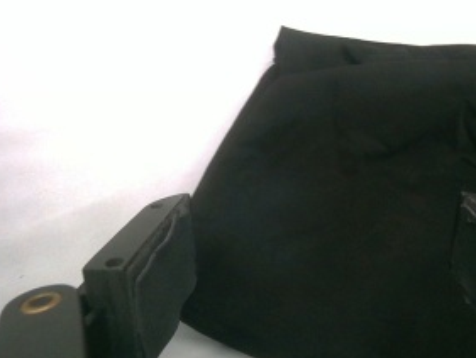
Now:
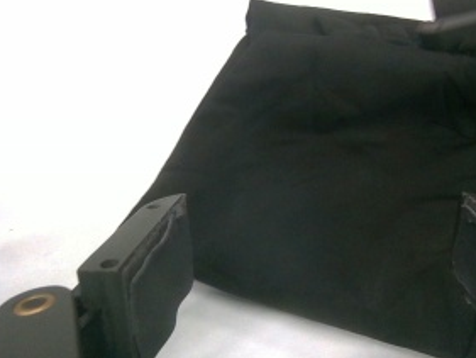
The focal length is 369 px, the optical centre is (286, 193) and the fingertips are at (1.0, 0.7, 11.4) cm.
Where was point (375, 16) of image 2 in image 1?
[406, 46]
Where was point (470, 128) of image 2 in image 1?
out of view
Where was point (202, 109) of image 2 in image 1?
[221, 153]
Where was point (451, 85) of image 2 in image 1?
[473, 117]
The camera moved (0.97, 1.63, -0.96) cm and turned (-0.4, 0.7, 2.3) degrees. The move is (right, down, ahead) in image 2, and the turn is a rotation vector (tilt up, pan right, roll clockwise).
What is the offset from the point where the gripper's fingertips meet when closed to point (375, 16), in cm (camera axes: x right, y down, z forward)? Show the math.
Match in image 1: (406, 46)
Lens distortion: small
With the camera's turn undone = (406, 46) rotated by (0.4, -0.7, -2.3) degrees = (395, 39)
Disparity in y = 39 − 16 = 23 px
Pixels from centre = 39 − 193 = -154 px
Depth = (focal length × move down − pixels from centre × move ahead) ÷ disparity = (369 × 1.63 − (-154) × (-0.96)) ÷ 23 = (601.47 − 147.84) ÷ 23 = 453.63 ÷ 23 = 19.7 cm
Right of the camera = (x − centre x) × depth ÷ focal length = (375 − 286) × 19.7 ÷ 369 = 4.8 cm
Down from the camera = (y − centre y) × depth ÷ focal length = (16 − 193) × 19.7 ÷ 369 = -9.4 cm
Offset = (right, down, depth) − fingertips = (4.8, -9.4, 19.7) − (1.0, 0.7, 11.4) = (3.8, -10.1, 8.3) cm
Between the fingers? no
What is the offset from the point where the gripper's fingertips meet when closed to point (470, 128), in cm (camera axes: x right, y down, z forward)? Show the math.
Match in image 1: out of view, so can't triangulate
Depth ≈ 18.3 cm
Right of the camera = (x − centre x) × depth ÷ focal length = (470 − 286) × 18.3 ÷ 369 = 9.1 cm
Down from the camera = (y − centre y) × depth ÷ focal length = (128 − 193) × 18.3 ÷ 369 = -3.2 cm
Offset = (right, down, depth) − fingertips = (9.1, -3.2, 18.3) − (1.0, 0.7, 11.4) = (8.1, -3.9, 6.9) cm
Between the fingers? no
